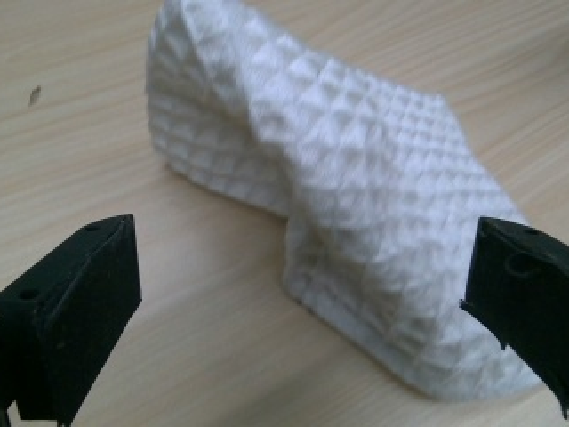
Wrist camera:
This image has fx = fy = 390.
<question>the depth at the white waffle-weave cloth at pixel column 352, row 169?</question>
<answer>0.113 m</answer>
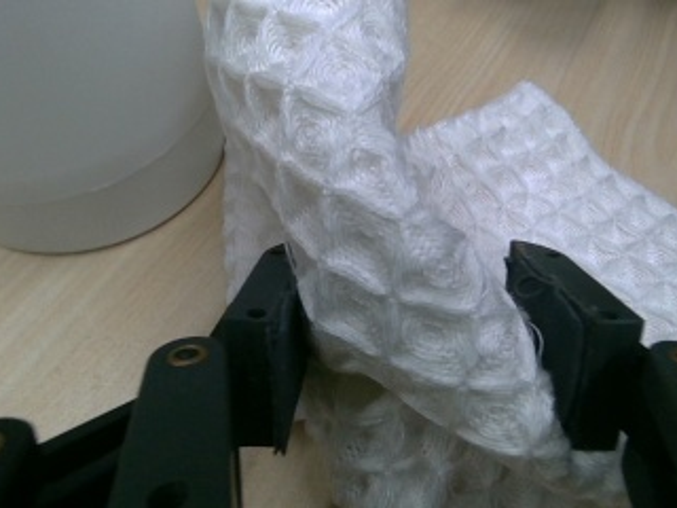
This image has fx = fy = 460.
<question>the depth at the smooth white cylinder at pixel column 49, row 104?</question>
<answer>0.096 m</answer>
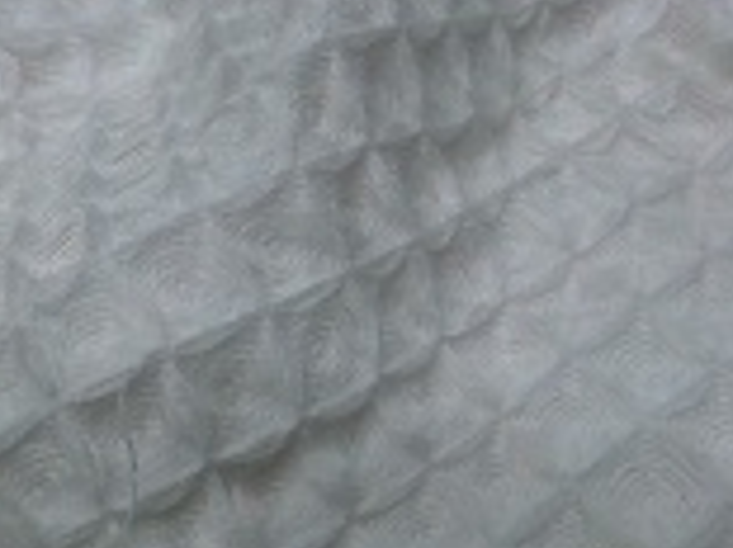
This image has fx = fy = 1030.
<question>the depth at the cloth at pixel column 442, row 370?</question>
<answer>0.115 m</answer>
